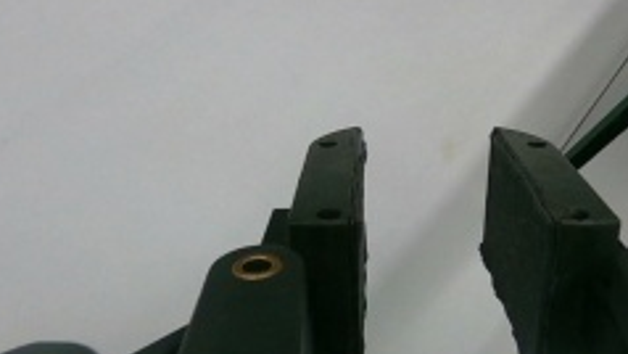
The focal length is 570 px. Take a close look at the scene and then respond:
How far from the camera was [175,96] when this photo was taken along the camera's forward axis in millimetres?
220

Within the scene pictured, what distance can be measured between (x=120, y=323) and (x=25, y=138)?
0.274ft

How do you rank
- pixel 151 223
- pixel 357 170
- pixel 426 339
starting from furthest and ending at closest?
pixel 151 223 > pixel 426 339 > pixel 357 170

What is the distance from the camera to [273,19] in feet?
0.789

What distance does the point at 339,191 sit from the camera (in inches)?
3.58

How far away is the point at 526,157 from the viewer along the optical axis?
96 millimetres

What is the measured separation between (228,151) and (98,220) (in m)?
0.046

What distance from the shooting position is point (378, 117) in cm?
20.5

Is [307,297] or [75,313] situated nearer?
[307,297]

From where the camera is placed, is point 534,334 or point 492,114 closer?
point 534,334

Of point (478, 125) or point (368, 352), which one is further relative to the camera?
point (478, 125)

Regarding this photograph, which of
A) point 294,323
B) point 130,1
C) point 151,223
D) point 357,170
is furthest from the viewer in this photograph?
point 130,1

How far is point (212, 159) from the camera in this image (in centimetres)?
20.1

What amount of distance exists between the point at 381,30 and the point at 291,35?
3.6 centimetres

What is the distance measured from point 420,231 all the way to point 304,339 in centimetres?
11.3

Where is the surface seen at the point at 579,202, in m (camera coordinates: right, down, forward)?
(0.039, 0.004, 0.080)

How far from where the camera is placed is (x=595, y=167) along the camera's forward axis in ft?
0.605

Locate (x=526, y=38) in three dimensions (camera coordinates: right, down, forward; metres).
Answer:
(0.085, -0.056, 0.223)

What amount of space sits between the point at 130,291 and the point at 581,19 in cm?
19.8

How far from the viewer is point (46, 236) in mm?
190

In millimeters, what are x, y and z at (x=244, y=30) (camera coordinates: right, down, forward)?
(-27, -58, 238)

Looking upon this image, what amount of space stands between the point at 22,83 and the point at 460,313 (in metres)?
0.181

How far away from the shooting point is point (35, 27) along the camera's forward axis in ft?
0.817
